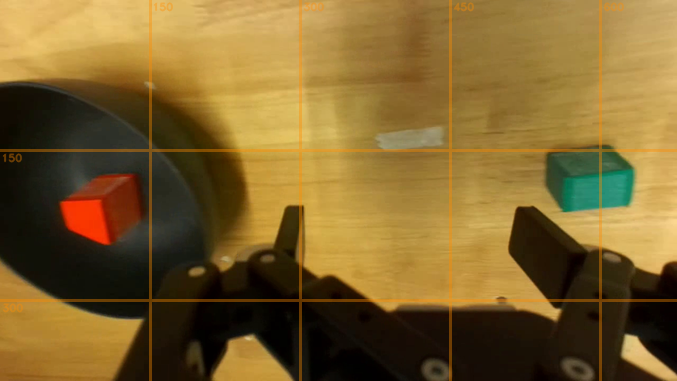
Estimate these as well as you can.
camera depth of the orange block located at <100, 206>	25.7 centimeters
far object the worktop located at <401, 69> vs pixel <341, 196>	Pixel <341, 196>
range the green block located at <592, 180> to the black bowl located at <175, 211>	27.8 centimeters
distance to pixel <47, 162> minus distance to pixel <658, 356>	16.6 centimeters
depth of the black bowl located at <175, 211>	29.9 centimeters
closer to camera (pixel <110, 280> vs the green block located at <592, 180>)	The green block located at <592, 180>
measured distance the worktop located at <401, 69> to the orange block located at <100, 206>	21.3 centimeters
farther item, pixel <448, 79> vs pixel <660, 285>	Pixel <448, 79>
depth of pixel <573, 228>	26.0 centimeters
